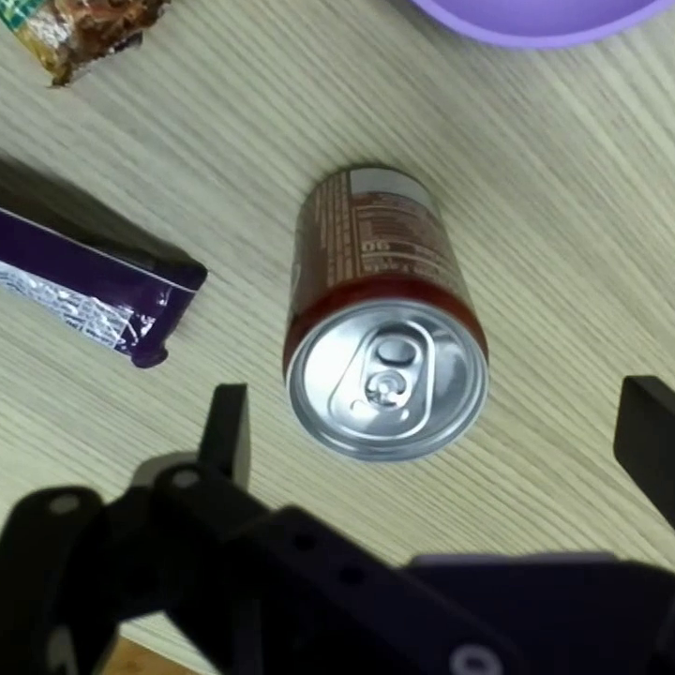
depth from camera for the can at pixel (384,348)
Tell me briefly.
In camera coordinates, the can at pixel (384,348) has a depth of 0.176 m.

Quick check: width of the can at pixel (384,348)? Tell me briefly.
A grasp on the can at pixel (384,348) requires a jaw opening of about 0.050 m.

